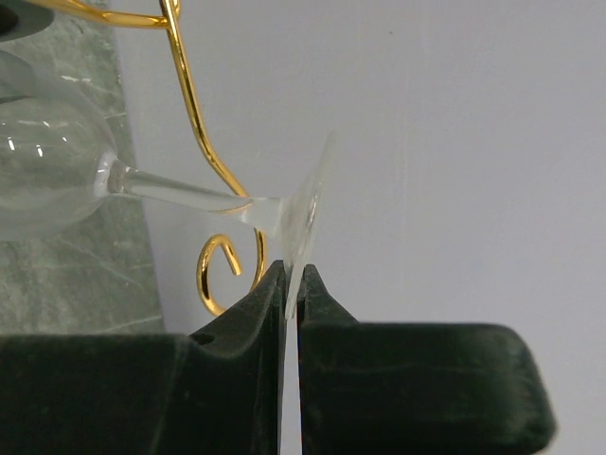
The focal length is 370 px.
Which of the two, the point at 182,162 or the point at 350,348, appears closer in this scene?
the point at 350,348

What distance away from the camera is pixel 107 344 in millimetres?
34

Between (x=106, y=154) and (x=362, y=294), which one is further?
(x=362, y=294)

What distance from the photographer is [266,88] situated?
0.32m

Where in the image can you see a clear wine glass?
(52,175)

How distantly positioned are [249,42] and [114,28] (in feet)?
0.53

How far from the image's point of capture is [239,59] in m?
0.33

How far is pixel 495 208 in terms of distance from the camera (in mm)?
270

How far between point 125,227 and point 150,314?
0.11 meters

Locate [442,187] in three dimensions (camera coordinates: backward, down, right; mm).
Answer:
(-283, -29, 101)

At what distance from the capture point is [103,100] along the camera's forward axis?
14.62 inches

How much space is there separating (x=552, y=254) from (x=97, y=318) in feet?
1.37

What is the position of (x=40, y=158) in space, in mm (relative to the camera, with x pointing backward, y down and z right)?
(-123, -22, -90)

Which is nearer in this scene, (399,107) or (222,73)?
(399,107)

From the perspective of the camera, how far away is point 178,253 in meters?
0.42

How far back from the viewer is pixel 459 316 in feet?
0.99

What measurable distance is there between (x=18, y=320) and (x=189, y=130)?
22.6 cm

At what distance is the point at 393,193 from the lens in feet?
0.98
